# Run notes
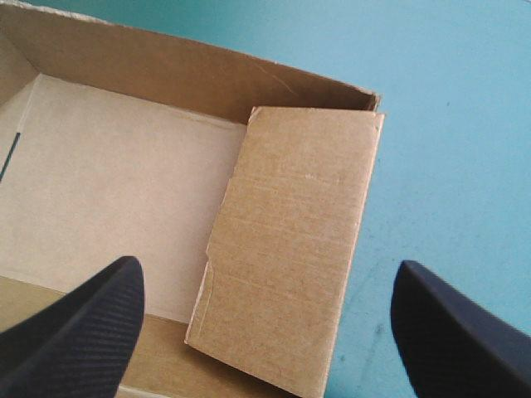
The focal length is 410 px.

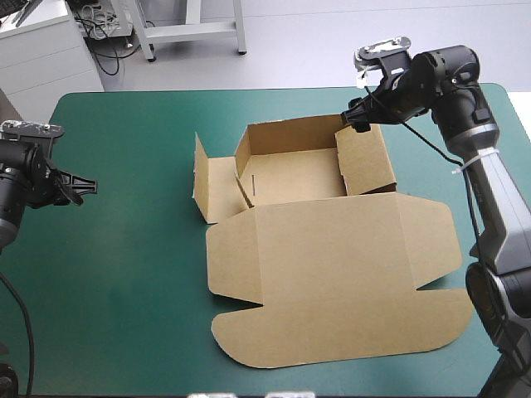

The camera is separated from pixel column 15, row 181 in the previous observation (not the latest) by 34.7cm.
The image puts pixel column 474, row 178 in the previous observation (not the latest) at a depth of 37.5cm.
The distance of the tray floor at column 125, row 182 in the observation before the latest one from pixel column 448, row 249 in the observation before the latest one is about 28.6cm.
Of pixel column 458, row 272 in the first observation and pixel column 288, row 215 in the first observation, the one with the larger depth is pixel column 458, row 272 in the first observation.
